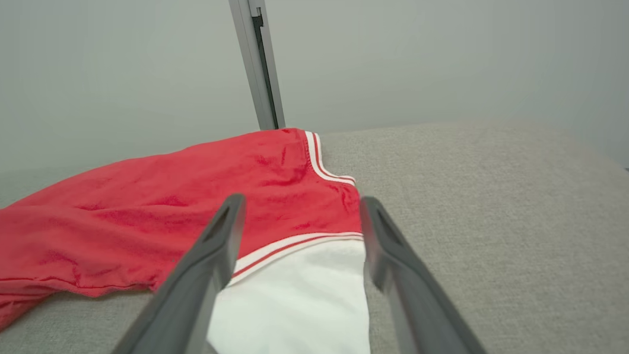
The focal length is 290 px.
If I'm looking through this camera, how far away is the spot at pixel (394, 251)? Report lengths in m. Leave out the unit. 0.084
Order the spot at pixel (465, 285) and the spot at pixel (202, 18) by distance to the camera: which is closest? spot at pixel (465, 285)
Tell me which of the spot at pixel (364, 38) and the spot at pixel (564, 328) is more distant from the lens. spot at pixel (364, 38)
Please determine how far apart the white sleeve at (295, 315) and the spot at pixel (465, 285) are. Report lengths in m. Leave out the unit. 0.116
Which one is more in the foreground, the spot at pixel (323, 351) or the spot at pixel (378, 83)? spot at pixel (323, 351)
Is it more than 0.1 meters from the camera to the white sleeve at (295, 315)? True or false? true
